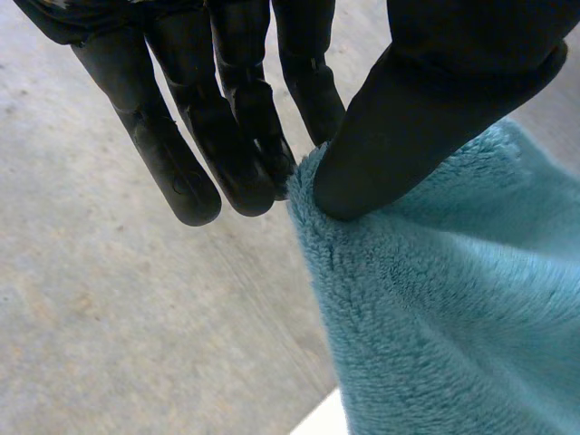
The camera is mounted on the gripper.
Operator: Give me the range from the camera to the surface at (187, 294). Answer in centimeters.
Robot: About 65.5 centimeters.
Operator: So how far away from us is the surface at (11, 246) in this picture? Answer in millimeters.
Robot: About 590 millimeters.
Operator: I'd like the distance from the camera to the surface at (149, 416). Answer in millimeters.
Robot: About 597 millimeters.
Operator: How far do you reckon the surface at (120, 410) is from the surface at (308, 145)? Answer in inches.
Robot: About 24.3 inches.
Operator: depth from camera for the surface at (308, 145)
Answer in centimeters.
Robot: About 79.2 centimeters.
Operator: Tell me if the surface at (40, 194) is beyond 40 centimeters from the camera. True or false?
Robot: True.
